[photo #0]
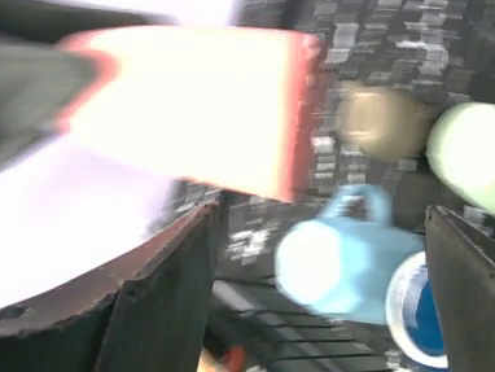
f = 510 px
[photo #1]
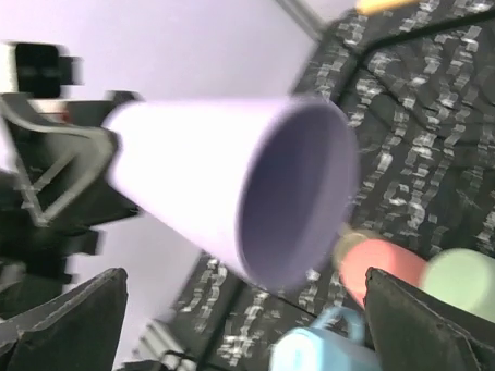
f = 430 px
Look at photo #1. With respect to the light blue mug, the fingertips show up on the left side of the frame.
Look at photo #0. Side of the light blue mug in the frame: right.
